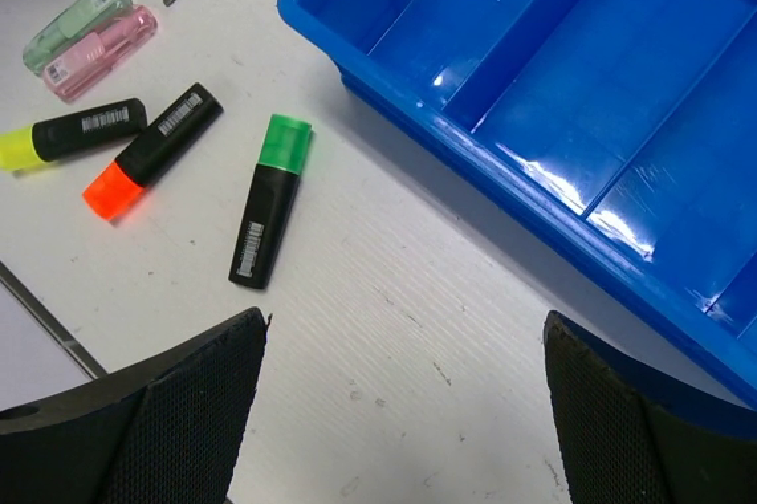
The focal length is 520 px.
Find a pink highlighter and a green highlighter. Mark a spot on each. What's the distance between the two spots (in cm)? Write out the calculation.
Pink highlighter: at (89, 60), depth: about 34.0 cm
Green highlighter: at (104, 0), depth: about 34.1 cm
Offset across the image: about 4.1 cm
Depth offset = 34.1 - 34.0 = 0.1 cm
Distance = sqrt(offset across the image^2 + depth offset^2) = sqrt(4.1^2 + 0.1^2) = 4.1 cm
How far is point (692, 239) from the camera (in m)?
0.28
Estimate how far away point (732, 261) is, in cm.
27.2
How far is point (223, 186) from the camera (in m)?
0.33
